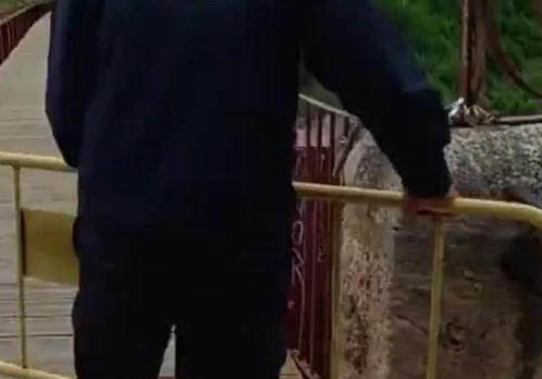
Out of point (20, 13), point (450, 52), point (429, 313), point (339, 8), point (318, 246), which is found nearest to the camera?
point (339, 8)

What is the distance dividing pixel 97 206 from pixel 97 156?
105 mm

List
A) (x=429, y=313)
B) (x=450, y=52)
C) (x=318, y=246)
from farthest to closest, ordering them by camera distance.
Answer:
(x=450, y=52), (x=318, y=246), (x=429, y=313)

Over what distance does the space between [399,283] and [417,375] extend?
26 cm

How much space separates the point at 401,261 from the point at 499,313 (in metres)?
0.30

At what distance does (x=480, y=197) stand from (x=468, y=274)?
8.2 inches

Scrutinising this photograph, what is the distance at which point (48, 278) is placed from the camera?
2.84 m

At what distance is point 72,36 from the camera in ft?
6.72

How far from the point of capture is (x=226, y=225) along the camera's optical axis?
1984 millimetres

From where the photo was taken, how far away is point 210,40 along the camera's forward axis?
1.90 metres

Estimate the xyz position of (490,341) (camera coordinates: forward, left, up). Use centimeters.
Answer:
(275, -58, -40)

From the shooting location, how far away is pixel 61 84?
211cm

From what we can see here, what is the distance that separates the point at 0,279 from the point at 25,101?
23.2 feet

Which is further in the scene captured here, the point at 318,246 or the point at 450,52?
the point at 450,52

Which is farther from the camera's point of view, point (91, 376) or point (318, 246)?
point (318, 246)

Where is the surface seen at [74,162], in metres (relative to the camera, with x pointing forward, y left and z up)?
(2.27, 0.46, 0.06)

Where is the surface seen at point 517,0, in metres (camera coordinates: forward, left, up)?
(46.76, -11.31, 8.77)

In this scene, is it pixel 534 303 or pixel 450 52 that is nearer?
pixel 534 303

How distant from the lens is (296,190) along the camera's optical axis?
95.3 inches

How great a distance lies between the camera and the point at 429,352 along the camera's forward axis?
2.65 meters

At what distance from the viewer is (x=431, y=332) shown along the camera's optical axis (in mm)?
2623

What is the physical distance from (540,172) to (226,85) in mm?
1097

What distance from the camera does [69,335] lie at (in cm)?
436
